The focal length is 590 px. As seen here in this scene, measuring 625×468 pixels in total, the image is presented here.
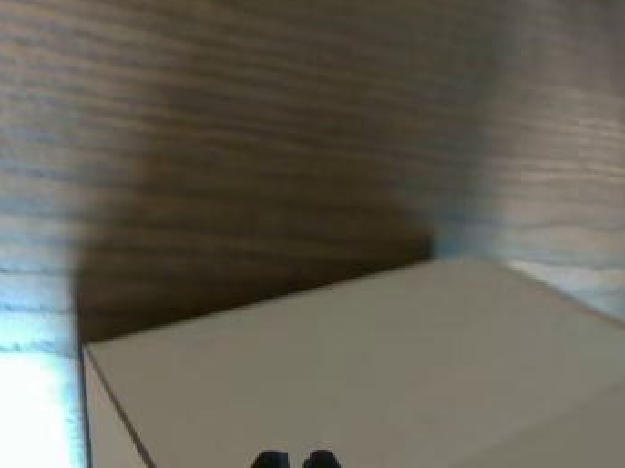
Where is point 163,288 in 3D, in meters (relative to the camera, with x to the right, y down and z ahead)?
(-0.056, 0.021, 0.219)

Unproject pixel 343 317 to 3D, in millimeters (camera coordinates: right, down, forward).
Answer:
(11, 31, 218)

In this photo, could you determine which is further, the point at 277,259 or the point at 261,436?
the point at 277,259

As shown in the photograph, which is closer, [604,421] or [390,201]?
[604,421]

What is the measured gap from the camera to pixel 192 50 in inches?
7.93

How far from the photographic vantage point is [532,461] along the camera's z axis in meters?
0.138

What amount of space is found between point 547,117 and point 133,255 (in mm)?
226

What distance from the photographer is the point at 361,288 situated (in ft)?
0.832

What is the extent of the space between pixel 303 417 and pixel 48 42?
5.19 inches

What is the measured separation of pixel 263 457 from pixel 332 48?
0.180 meters

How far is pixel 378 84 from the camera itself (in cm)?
24.9

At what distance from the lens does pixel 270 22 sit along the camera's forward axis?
0.704 ft

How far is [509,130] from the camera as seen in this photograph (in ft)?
0.994

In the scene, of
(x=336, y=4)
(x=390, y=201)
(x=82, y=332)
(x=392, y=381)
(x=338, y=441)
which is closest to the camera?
(x=338, y=441)

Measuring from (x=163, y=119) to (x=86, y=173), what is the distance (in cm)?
3.2

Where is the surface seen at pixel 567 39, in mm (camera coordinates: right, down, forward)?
(128, -98, 308)

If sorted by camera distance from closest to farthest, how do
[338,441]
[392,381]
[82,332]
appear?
[338,441] < [392,381] < [82,332]

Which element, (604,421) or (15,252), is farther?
(15,252)

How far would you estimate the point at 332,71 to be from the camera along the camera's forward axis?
0.770 ft

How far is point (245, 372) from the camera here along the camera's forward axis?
17.6cm

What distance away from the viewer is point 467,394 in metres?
0.166

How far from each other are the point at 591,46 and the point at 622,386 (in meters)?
0.212

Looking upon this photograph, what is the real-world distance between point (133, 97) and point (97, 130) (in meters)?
0.016
